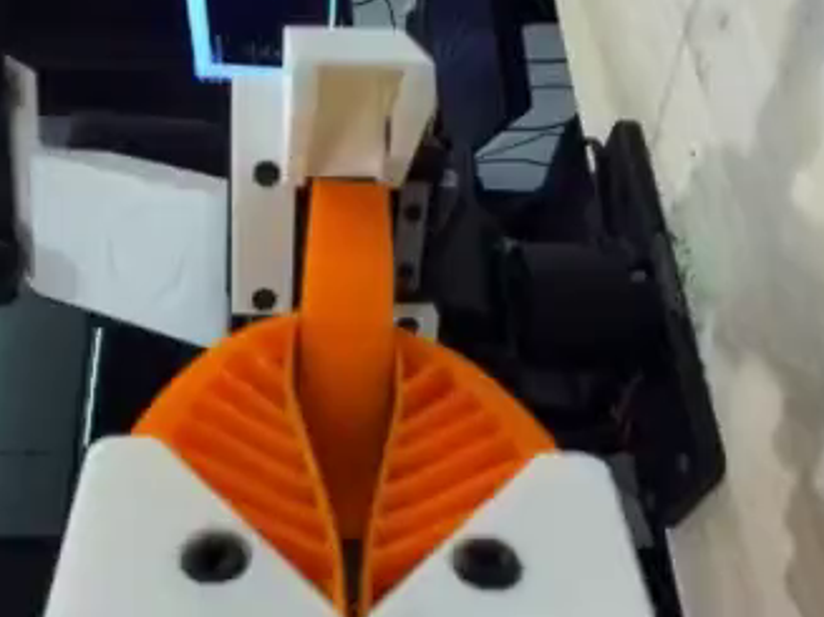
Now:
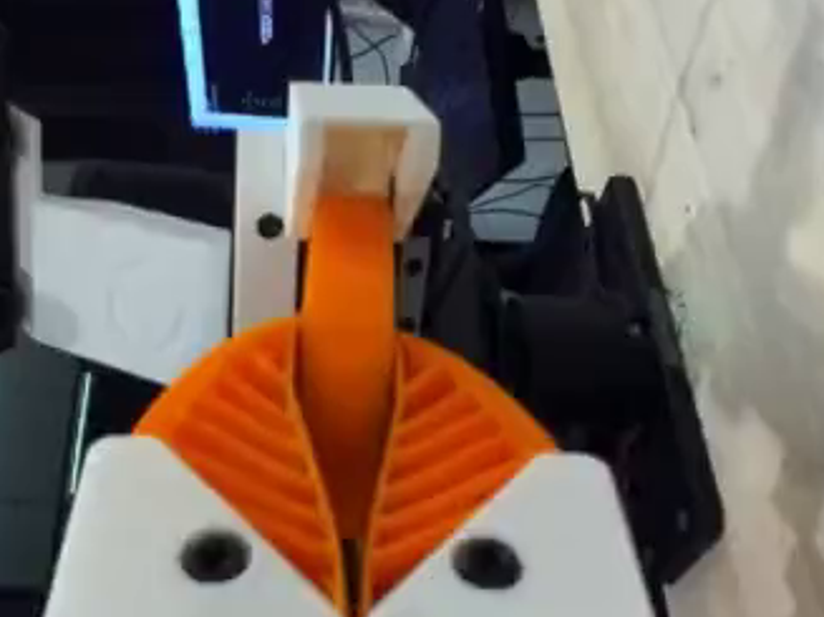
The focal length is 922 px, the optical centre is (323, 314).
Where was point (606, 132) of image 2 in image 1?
[611, 76]
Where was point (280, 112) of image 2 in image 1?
[280, 58]
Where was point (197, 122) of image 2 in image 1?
[201, 73]
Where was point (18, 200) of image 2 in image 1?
[17, 152]
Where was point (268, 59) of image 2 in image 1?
[274, 9]
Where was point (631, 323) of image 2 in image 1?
[635, 270]
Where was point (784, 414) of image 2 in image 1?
[787, 358]
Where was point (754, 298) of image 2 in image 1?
[758, 242]
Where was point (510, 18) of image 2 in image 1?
out of view
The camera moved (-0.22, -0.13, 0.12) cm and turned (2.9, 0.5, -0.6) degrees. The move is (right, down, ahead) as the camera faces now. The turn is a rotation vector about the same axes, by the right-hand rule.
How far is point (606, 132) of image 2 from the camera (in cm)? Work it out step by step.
Same point in image 1: (611, 76)
Lens distortion: small
With the camera's turn undone = (611, 76) rotated by (-2.9, -0.5, 0.6) degrees = (601, 129)
Shift in x = 601 - 606 = -5 px, too small to triangulate
Depth ≈ 52.9 cm
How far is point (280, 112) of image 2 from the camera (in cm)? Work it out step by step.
Same point in image 1: (280, 58)
Lens distortion: small
With the camera's turn undone = (280, 58) rotated by (-2.9, -0.5, 0.6) degrees = (275, 107)
Shift in x = 275 - 280 = -5 px, too small to triangulate
Depth ≈ 212.7 cm
